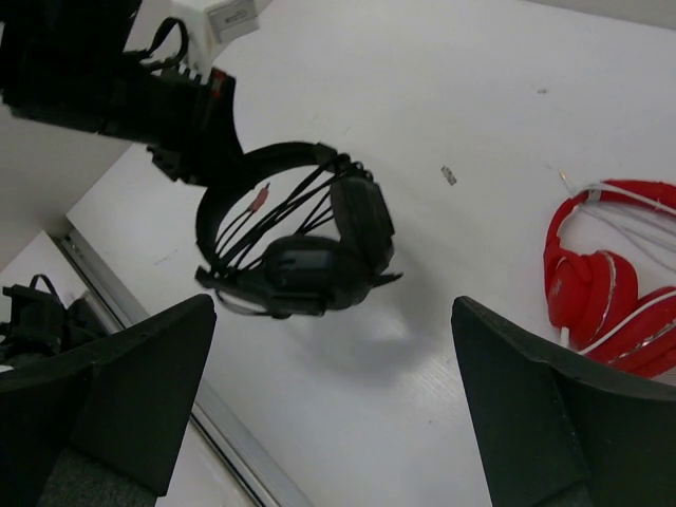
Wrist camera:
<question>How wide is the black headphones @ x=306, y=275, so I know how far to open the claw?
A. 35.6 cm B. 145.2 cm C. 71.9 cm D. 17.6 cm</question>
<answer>D.</answer>
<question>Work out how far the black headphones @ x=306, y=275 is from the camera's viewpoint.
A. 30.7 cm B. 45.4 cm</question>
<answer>A.</answer>
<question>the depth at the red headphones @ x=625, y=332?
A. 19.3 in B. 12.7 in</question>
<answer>B.</answer>
